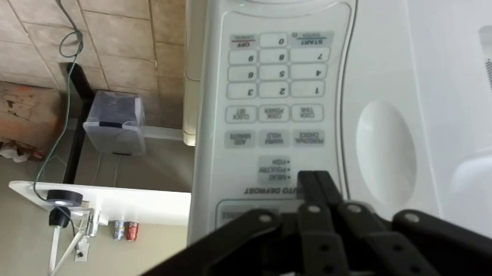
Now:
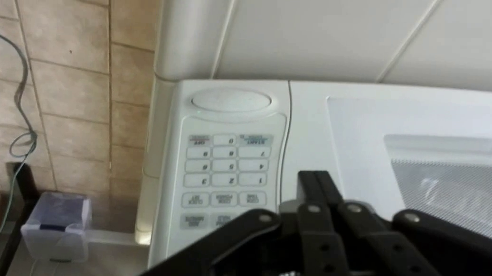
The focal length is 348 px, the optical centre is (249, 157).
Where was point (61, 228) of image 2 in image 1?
[119, 125]
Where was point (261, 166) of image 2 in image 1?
[318, 72]
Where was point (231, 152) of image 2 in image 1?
[281, 56]
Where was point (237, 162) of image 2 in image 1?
[289, 68]
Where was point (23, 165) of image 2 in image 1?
[74, 65]
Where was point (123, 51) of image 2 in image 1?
out of view
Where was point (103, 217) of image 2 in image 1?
[155, 115]
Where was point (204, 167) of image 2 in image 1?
[250, 74]
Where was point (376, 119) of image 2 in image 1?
[470, 4]
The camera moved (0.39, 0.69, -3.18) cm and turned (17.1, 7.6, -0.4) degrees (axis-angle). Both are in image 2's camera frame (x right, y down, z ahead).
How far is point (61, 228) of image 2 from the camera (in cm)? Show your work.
In image 1: (119, 125)
Lens distortion: small
With the camera's turn undone = (119, 125) rotated by (-17.1, -7.6, 0.4) degrees = (60, 230)
Disparity in y = 230 - 228 = 2 px, too small to triangulate
Depth by eye ~ 198.9 cm
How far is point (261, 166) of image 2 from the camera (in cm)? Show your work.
In image 1: (318, 72)
Lens distortion: small
With the camera's turn undone = (318, 72) rotated by (-17.1, -7.6, 0.4) degrees = (270, 178)
Disparity in y = 178 - 166 = 12 px
Pixels from centre = 178 - 157 = 21 px
Depth = (focal length * move down - pixels from centre * move ahead) / disparity = (348 * 0.69 - 21 * (-3.18)) / 12 = (240.12 - (-66.78)) / 12 = 306.9 / 12 = 25.6 cm
